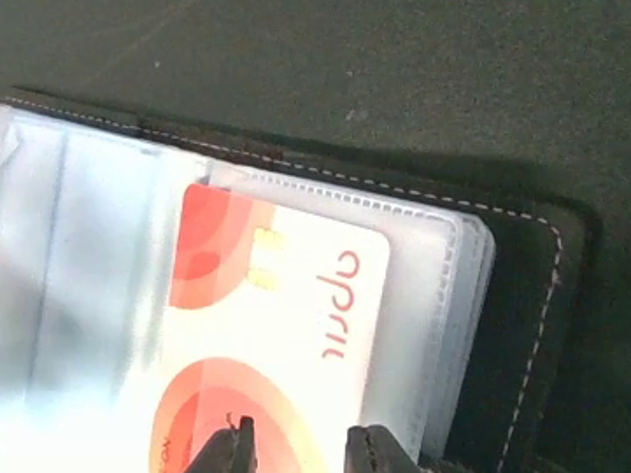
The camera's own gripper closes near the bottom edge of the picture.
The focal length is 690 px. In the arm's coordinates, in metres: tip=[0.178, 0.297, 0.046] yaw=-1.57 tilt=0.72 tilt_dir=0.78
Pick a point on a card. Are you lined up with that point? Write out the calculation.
Card: at (270, 319)
Spot straight below the gripper: (373, 426)
Error right in the picture ≈ -0.022 m
Error up in the picture ≈ 0.017 m
Picture right, in the arm's axes = (cos(yaw), sin(yaw)) = (cos(-1.57), sin(-1.57)) = (0.001, -1.000)
Picture up, in the arm's axes = (-sin(yaw), cos(yaw)) = (1.000, 0.001)
Move = error right · picture right + error up · picture up = -0.022 · (0.001, -1.000) + 0.017 · (1.000, 0.001) = (0.017, 0.022) m
Goal = tip + move = (0.178, 0.297) + (0.017, 0.022) = (0.195, 0.319) m
Length of the move = √(0.017² + 0.022²) = 0.028 m
Lined up (within 0.02 m)? 0.028 ≥ 0.02, so no
